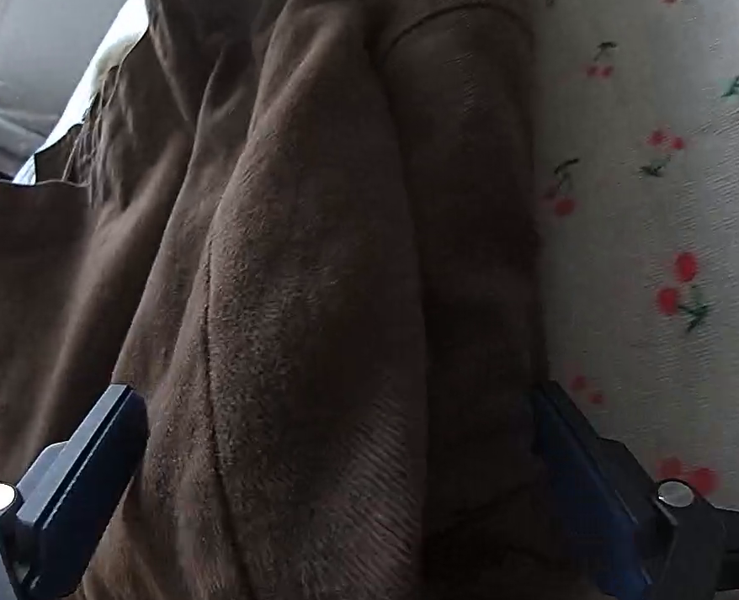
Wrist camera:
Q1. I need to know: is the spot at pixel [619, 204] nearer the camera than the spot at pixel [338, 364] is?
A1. No

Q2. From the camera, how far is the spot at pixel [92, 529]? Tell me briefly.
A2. Around 8.5 cm.

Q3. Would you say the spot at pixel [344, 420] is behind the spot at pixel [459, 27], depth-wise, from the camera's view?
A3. No

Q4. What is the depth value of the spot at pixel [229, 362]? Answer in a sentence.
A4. That's 9.2 cm.

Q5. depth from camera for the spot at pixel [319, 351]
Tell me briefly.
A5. Maybe 9.1 cm.

